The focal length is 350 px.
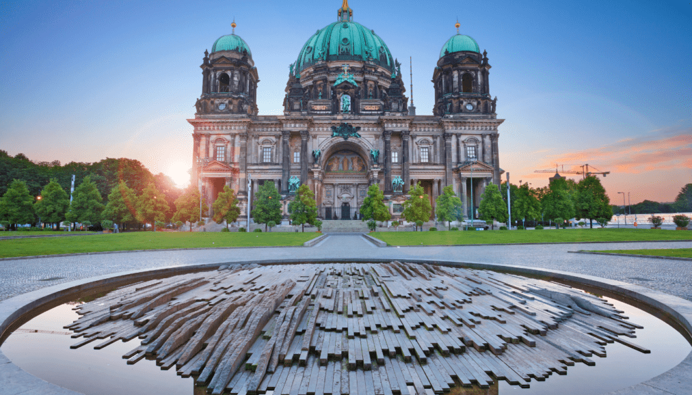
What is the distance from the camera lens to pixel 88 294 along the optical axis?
7574 millimetres

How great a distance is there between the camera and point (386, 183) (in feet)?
176

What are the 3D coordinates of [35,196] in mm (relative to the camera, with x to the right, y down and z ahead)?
(-53975, -117, 60094)

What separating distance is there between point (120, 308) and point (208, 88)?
57.3 m

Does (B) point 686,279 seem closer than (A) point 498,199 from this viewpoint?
Yes

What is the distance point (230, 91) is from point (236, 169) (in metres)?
12.9

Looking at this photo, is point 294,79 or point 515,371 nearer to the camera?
point 515,371

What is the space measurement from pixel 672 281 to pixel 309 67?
63600 millimetres

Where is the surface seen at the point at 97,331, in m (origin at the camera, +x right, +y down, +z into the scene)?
(-3.71, 2.00, 5.16)

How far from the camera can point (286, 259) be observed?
1264 cm

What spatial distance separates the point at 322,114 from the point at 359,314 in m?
53.6

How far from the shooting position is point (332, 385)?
3389 millimetres

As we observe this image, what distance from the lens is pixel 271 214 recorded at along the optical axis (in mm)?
43500

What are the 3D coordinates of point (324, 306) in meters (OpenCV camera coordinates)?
(-0.36, 1.84, 5.85)

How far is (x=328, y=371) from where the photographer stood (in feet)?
12.2

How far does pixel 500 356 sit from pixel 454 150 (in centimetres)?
5462

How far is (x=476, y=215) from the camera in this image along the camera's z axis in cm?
5394

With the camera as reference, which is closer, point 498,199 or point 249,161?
point 498,199

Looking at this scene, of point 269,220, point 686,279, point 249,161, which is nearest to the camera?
point 686,279

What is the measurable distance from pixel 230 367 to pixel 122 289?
550 centimetres

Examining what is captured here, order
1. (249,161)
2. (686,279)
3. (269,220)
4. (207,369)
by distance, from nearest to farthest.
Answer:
(207,369), (686,279), (269,220), (249,161)

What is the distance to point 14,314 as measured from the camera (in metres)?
5.45

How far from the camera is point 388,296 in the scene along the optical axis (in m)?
6.57
